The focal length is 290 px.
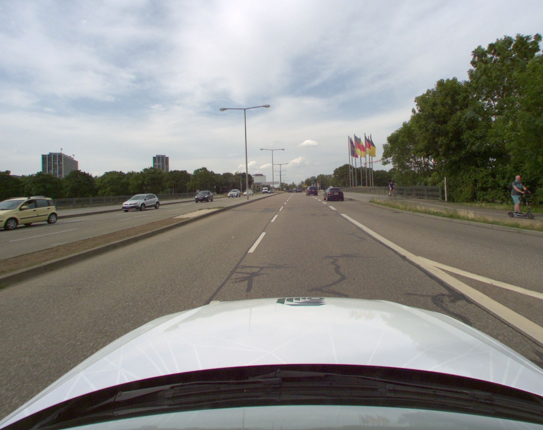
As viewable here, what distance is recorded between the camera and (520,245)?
23.4 ft

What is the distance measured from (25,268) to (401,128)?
86.8 ft

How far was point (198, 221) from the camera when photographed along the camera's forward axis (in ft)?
44.8

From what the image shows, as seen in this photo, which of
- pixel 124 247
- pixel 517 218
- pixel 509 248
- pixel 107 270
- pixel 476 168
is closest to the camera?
pixel 107 270

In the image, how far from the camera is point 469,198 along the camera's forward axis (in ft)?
58.4

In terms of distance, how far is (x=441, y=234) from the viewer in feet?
29.1

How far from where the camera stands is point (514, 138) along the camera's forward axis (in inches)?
499

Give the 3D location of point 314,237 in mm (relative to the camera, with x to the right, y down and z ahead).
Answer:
(1326, 640, 8734)

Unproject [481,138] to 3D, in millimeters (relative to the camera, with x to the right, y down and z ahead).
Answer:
(11376, -4052, 14485)

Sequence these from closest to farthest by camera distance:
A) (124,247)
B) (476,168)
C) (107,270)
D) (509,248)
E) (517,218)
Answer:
1. (107,270)
2. (509,248)
3. (124,247)
4. (517,218)
5. (476,168)

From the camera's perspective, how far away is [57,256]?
22.1 ft

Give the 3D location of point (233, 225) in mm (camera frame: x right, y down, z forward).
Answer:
(-1486, 368, 12155)

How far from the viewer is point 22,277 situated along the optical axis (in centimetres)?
545

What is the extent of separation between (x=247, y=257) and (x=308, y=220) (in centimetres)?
662

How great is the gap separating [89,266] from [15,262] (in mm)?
1437

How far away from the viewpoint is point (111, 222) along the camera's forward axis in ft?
52.3

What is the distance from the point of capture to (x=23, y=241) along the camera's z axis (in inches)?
417

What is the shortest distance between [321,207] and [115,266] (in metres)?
16.1

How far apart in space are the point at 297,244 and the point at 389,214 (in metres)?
9.09

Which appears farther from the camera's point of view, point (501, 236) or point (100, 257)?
point (501, 236)

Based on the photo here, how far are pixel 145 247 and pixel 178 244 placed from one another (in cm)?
82

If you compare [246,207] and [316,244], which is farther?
[246,207]

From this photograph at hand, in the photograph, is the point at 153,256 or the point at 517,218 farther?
the point at 517,218
